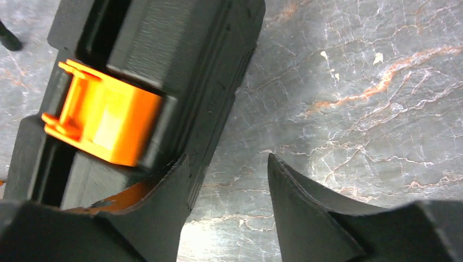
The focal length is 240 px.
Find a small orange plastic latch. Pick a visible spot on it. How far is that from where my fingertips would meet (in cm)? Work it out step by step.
Where the fingertips would meet: at (228, 159), depth ≈ 14.9 cm
Small orange plastic latch: at (103, 124), depth ≈ 12.0 cm
Forward = object depth - fingertip depth = 12.0 - 14.9 = -2.9 cm
Right of the fingertips ≈ -6.4 cm
Down from the fingertips ≈ -2.1 cm
Distance = √(forward² + right² + down²) = √((-2.9)² + (-6.4)² + (-2.1)²) = 7.3 cm
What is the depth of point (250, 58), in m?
0.236
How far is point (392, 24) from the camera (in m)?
0.211
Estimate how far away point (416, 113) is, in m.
0.206
